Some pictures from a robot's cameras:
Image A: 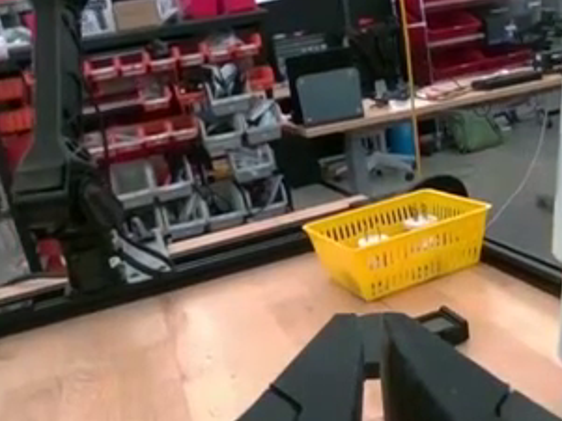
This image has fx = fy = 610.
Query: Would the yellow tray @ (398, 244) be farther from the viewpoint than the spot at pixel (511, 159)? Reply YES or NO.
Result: NO
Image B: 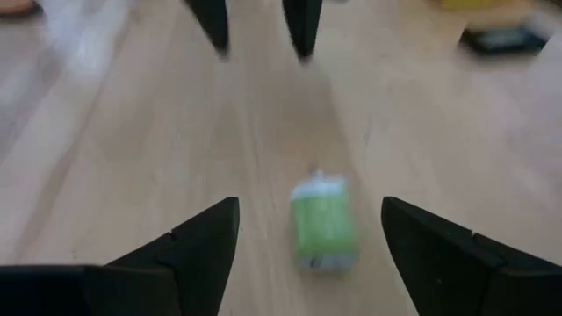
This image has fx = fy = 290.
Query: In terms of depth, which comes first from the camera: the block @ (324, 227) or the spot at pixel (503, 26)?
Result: The block @ (324, 227) is closer.
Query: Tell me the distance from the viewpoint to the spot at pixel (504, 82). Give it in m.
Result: It's roughly 0.25 m from the lens.
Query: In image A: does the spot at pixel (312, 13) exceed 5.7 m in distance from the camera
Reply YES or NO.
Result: NO
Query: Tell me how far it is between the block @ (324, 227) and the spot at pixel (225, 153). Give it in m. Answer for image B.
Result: It comes to 0.10 m.
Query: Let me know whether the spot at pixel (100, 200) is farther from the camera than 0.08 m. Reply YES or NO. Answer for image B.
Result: YES
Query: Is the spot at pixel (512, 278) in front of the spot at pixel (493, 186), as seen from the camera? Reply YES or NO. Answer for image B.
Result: YES
